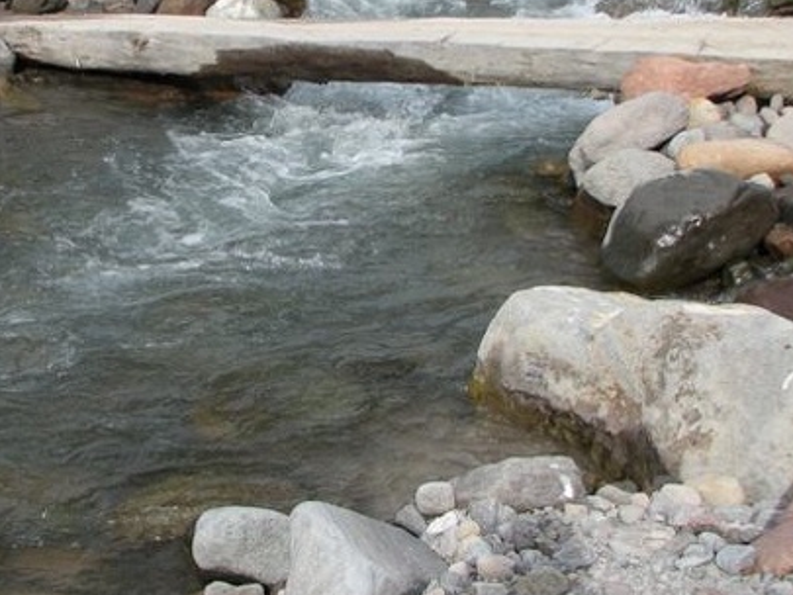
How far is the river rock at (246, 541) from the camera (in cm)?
427.7
